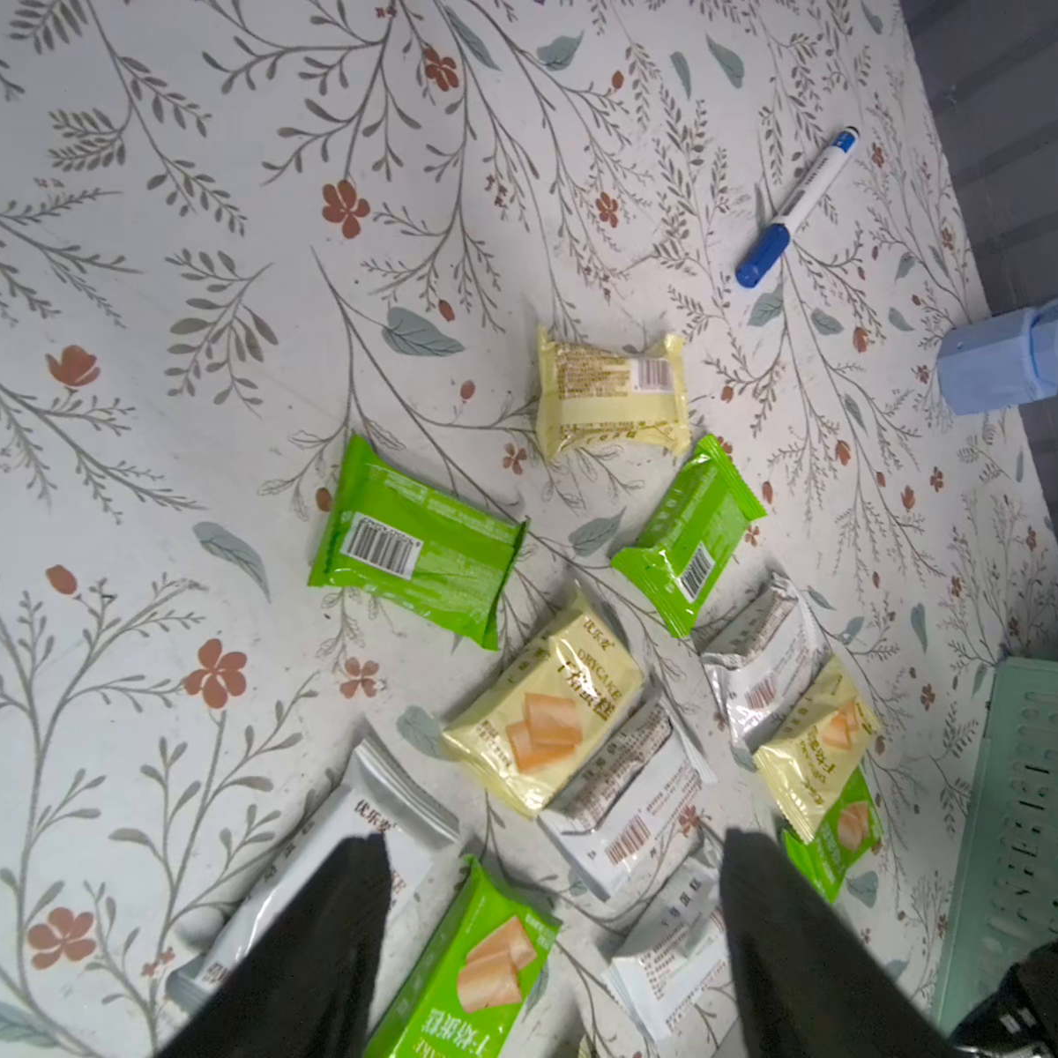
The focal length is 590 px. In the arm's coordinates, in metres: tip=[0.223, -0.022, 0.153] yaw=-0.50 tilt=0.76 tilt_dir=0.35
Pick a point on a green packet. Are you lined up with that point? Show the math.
Green packet: at (480, 962)
Where the gripper would land if it went straight down: (335, 704)
Offset right in the image ≈ 0.051 m
Offset up in the image ≈ -0.092 m
Image right, in the arm's axes = (cos(yaw), sin(yaw)) = (cos(-0.50), sin(-0.50)) = (0.878, -0.479)
Image up, in the arm's axes = (-sin(yaw), cos(yaw)) = (0.479, 0.878)
Move = offset right * image right + offset up * image up = 0.051 * (0.878, -0.479) + (-0.092) * (0.479, 0.878) = (0.001, -0.105) m
Target = tip + move = (0.223, -0.022) + (0.001, -0.105) = (0.224, -0.127) m
Length of the move = sqrt(0.001^2 + (-0.105)^2) = 0.105 m
Lined up (within 0.02 m)? 0.105 >= 0.02, so no
